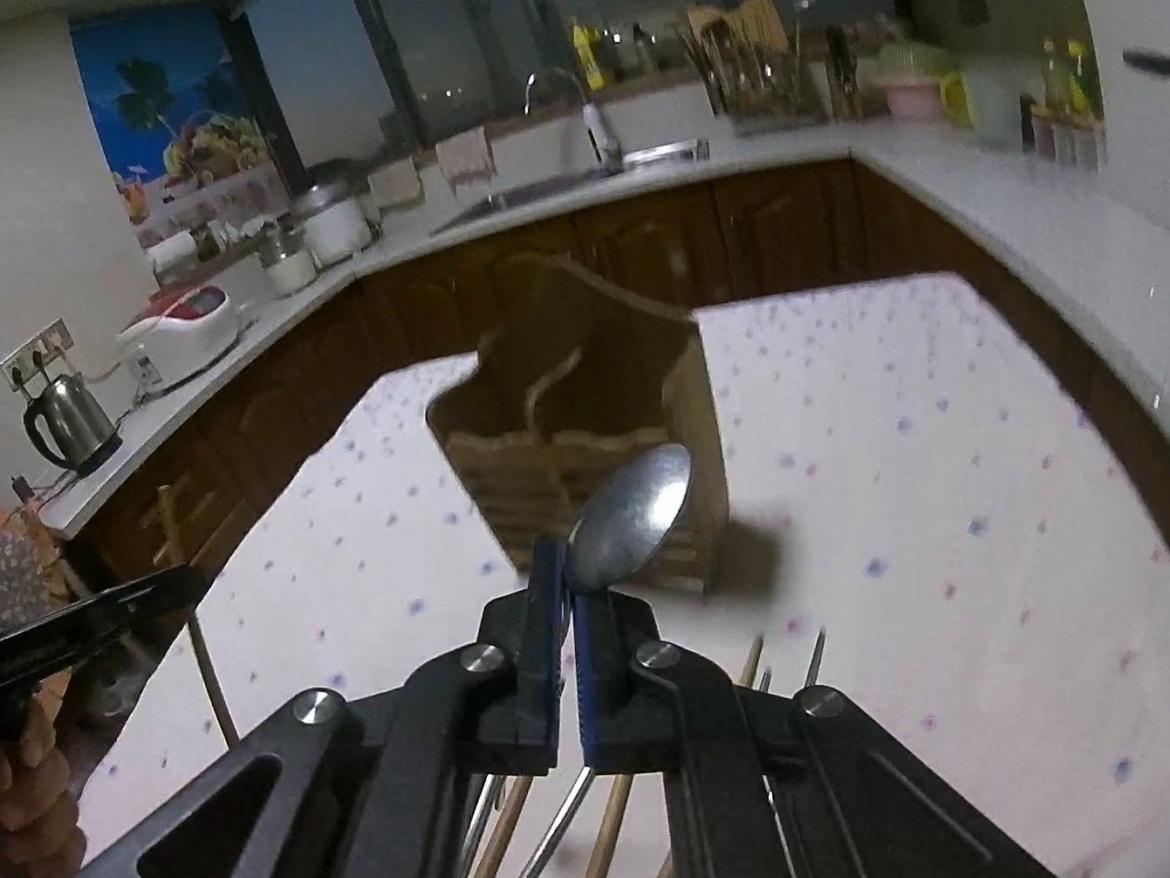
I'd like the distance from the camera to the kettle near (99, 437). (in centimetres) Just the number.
87.1
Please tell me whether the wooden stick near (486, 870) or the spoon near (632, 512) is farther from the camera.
wooden stick
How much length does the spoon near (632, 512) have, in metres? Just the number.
0.036
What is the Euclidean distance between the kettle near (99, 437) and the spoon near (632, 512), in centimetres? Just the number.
129.2
